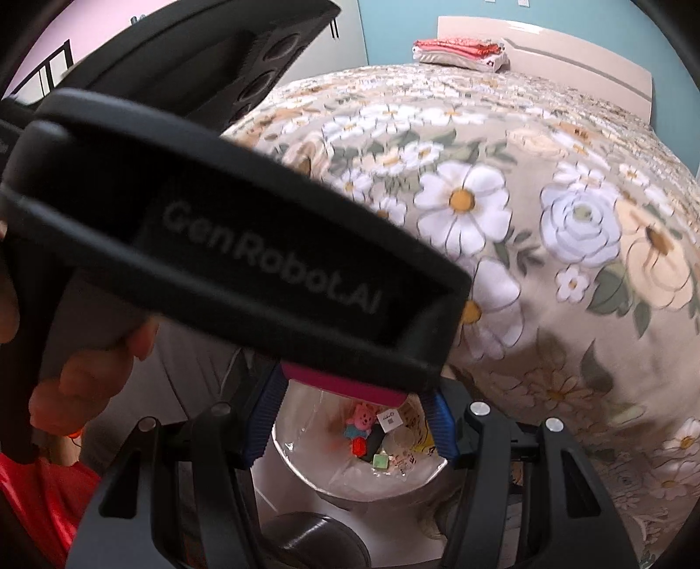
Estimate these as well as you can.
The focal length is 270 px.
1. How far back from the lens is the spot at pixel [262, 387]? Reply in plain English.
The spot at pixel [262, 387] has a depth from the camera of 3.6 in.
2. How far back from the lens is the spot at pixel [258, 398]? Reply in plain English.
The spot at pixel [258, 398] has a depth from the camera of 3.3 in.
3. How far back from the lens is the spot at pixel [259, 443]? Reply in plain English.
The spot at pixel [259, 443] has a depth from the camera of 2.9 in.
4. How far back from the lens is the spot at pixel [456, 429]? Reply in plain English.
The spot at pixel [456, 429] has a depth from the camera of 2.8 in.
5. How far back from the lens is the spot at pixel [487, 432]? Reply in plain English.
The spot at pixel [487, 432] has a depth from the camera of 2.5 in.
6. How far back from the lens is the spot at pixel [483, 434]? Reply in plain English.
The spot at pixel [483, 434] has a depth from the camera of 2.5 in.
